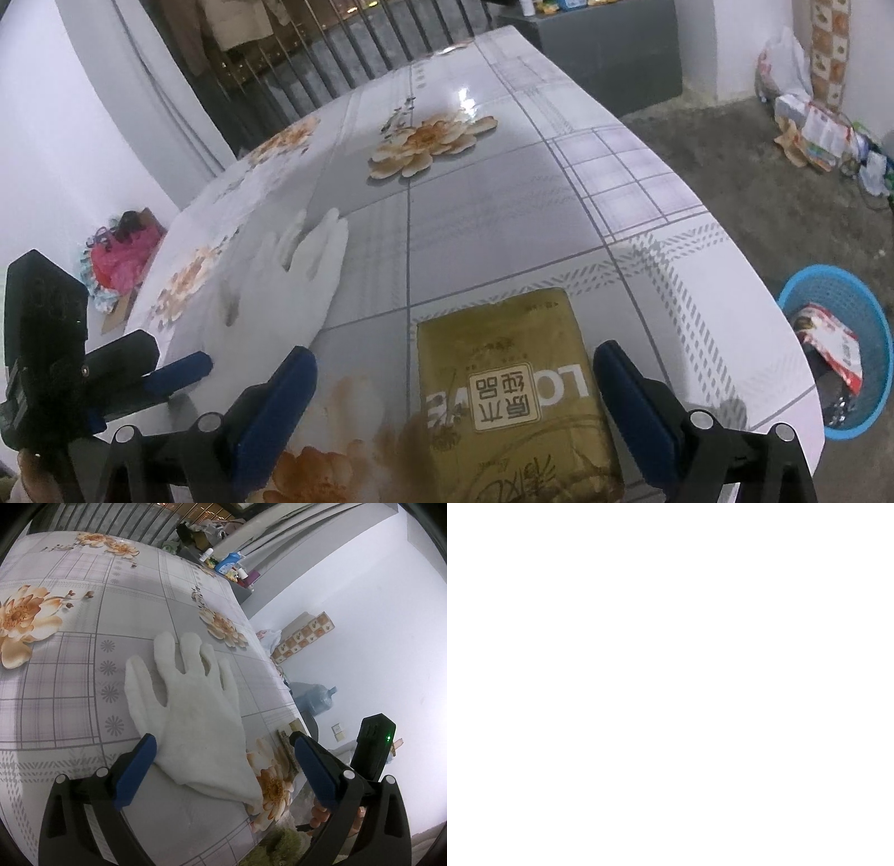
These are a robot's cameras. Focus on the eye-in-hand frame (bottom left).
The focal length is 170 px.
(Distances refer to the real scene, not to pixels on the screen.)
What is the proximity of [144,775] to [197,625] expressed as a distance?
0.713 ft

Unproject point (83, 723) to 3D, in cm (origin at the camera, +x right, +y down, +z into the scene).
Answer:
(-9.5, 2.3, 8.6)

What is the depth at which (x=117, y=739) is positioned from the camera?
3.91 inches

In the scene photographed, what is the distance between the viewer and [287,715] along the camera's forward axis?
0.930ft

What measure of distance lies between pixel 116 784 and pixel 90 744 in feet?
0.162

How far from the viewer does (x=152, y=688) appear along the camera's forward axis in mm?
132

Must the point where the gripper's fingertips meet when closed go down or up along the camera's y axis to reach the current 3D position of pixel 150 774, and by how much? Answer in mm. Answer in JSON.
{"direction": "down", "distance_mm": 22}

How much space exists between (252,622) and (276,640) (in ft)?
1.009

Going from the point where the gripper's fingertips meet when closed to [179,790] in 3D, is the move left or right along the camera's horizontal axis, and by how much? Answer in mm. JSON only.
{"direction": "left", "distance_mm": 31}

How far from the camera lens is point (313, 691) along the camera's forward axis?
1.436 m

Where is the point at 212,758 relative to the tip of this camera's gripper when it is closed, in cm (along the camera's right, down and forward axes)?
(-0.9, 2.0, 0.3)

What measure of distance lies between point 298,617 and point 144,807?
6.303 ft

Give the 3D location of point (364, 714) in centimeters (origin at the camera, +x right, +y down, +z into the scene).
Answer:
(137.1, 23.5, 123.6)

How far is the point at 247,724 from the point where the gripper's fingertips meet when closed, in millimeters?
77

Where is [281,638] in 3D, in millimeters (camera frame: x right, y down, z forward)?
(611, -548, 1701)

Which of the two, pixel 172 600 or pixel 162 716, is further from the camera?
pixel 172 600

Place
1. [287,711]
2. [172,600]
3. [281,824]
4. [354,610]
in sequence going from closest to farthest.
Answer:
[281,824]
[172,600]
[287,711]
[354,610]

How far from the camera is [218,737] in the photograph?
0.490ft

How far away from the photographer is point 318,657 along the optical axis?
1.509 meters

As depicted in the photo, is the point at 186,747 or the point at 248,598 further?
the point at 248,598

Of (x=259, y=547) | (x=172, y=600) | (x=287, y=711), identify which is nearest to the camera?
(x=172, y=600)

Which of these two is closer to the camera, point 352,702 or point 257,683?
point 257,683

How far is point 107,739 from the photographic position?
0.095m

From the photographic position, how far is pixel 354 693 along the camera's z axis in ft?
4.262

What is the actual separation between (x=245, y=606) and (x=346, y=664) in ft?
3.600

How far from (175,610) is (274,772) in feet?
0.840

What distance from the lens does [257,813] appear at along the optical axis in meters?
0.137
